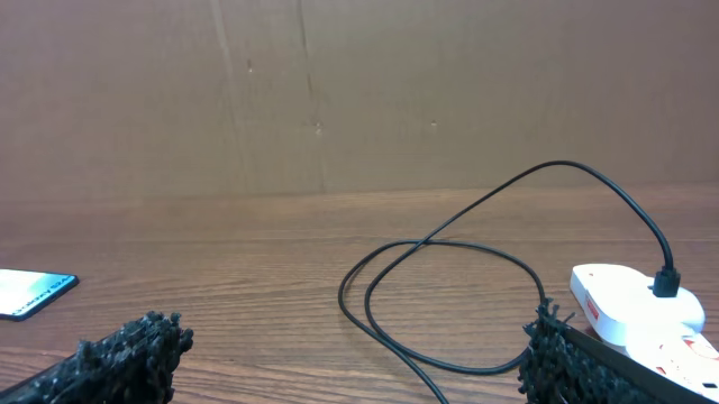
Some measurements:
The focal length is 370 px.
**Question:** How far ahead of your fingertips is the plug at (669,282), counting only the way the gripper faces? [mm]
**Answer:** 146mm ahead.

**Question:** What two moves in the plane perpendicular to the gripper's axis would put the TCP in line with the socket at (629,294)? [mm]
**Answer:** Shift 213mm to the right and 114mm down.

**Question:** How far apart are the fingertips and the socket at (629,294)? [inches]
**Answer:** It's 11.3in.

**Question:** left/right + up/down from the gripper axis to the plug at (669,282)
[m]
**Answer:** Go 0.229m to the right and 0.093m down.

